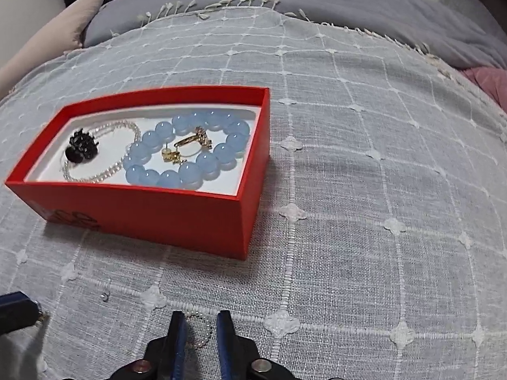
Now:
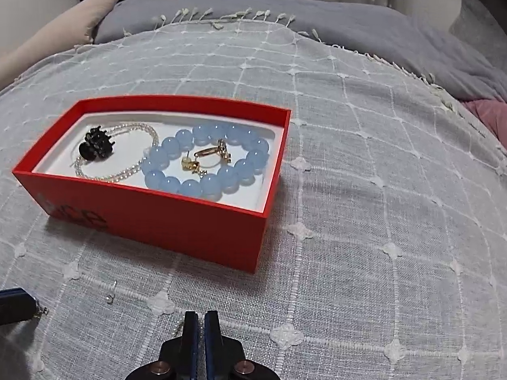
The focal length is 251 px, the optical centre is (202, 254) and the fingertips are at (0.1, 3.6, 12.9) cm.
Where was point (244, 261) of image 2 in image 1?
[232, 248]
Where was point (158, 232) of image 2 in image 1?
[144, 226]
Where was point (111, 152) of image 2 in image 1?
[96, 152]
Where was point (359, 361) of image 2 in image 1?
[362, 347]
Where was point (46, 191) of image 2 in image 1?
[38, 197]
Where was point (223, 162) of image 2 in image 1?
[203, 149]
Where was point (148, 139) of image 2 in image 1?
[130, 135]
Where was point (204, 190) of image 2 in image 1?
[184, 179]
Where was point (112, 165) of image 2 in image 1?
[97, 165]
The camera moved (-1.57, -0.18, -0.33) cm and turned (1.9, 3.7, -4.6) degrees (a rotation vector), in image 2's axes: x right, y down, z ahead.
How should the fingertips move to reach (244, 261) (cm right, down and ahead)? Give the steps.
Match in image 1: (232, 248)
Lens distortion: small
Corrected for the turn = (232, 248) rotated by (-1.9, -3.7, 4.6) degrees = (216, 258)
Parallax in x = 216 − 244 = -28 px
Pixels from centre = 216 − 202 = 14 px
Depth = (focal length × move right − pixels from centre × move ahead) / parallax = (251 × (-1.57) − 14 × (-0.33)) / (-28) = (-394.07 − (-4.62)) / (-28) = -389.45 / (-28) = 13.9 cm
Right of the camera = (x − centre x) × depth / focal length = (244 − 202) × 13.9 / 251 = 2.3 cm
Down from the camera = (y − centre y) × depth / focal length = (261 − 254) × 13.9 / 251 = 0.4 cm
Offset = (right, down, depth) − fingertips = (2.3, 0.4, 13.9) − (0.1, 3.6, 12.9) = (2.2, -3.2, 1.0) cm
Between the fingers? no
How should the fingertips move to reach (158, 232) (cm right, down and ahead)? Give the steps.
Match in image 1: (144, 226)
Lens distortion: small
Corrected for the turn = (144, 226) rotated by (-1.9, -3.7, 4.6) degrees = (129, 229)
Parallax in x = 129 − 158 = -29 px
Pixels from centre = 129 − 202 = -73 px
Depth = (focal length × move right − pixels from centre × move ahead) / parallax = (251 × (-1.57) − (-73) × (-0.33)) / (-29) = (-394.07 − 24.09) / (-29) = -418.16 / (-29) = 14.4 cm
Right of the camera = (x − centre x) × depth / focal length = (158 − 202) × 14.4 / 251 = -2.5 cm
Down from the camera = (y − centre y) × depth / focal length = (232 − 254) × 14.4 / 251 = -1.3 cm
Offset = (right, down, depth) − fingertips = (-2.5, -1.3, 14.4) − (0.1, 3.6, 12.9) = (-2.6, -4.9, 1.5) cm
Between the fingers? no
